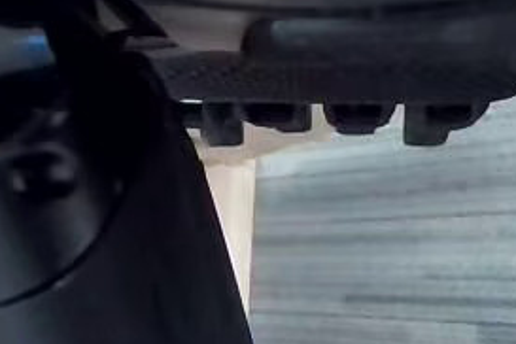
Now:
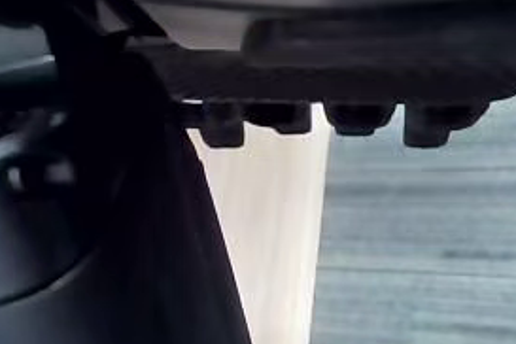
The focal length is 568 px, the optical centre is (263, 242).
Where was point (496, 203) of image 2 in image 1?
[384, 251]
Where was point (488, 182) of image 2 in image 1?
[378, 231]
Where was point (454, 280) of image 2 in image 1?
[353, 322]
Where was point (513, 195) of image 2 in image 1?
[398, 243]
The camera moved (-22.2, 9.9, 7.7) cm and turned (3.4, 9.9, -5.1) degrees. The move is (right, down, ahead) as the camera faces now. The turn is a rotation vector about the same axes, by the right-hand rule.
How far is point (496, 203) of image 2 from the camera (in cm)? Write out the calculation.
Same point in image 1: (384, 251)
Lens distortion: small
Without the rotation = (384, 251) rotated by (-3.4, -9.9, 5.1) degrees = (282, 290)
Disparity in x = 282 - 496 = -214 px
Pixels from centre = 282 - 263 = 19 px
Depth = (focal length * move right - pixels from centre * move ahead) / disparity = (568 * (-22.2) - 19 * 7.7) / (-214) = (-12609.6 - 146.3) / (-214) = -12755.9 / (-214) = 59.6 cm
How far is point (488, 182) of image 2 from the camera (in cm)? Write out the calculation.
Same point in image 1: (378, 231)
Lens distortion: small
Without the rotation = (378, 231) rotated by (-3.4, -9.9, 5.1) degrees = (278, 270)
Disparity in x = 278 - 488 = -210 px
Pixels from centre = 278 - 263 = 15 px
Depth = (focal length * move right - pixels from centre * move ahead) / disparity = (568 * (-22.2) - 15 * 7.7) / (-210) = (-12609.6 - 115.5) / (-210) = -12725.1 / (-210) = 60.6 cm
